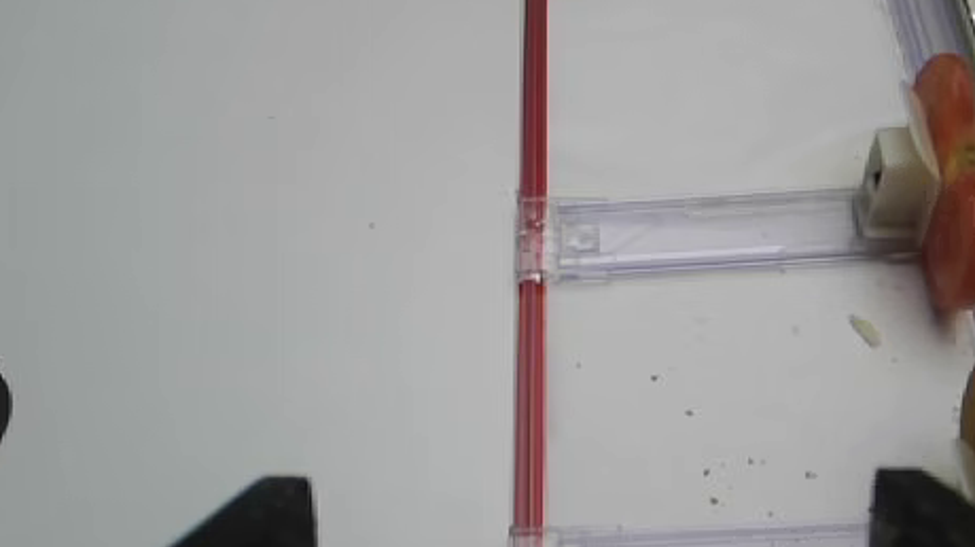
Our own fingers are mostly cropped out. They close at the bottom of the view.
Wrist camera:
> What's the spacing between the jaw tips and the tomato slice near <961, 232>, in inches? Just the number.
10.1
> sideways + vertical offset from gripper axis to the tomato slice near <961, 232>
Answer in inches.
right by 4.9, down by 1.3
